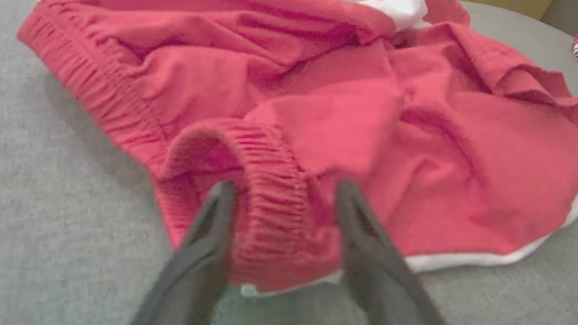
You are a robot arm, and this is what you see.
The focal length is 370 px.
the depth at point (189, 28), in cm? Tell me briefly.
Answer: In this image, the depth of point (189, 28) is roughly 16.1 centimeters.
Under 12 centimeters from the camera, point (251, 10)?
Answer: no
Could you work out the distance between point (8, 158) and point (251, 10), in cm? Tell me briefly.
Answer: The distance separating point (8, 158) and point (251, 10) is roughly 12.6 centimeters.
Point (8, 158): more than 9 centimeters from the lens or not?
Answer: yes
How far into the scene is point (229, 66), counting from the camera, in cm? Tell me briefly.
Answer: The depth of point (229, 66) is 15.8 centimeters.
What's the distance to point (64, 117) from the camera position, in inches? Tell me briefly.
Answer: The depth of point (64, 117) is 6.2 inches.
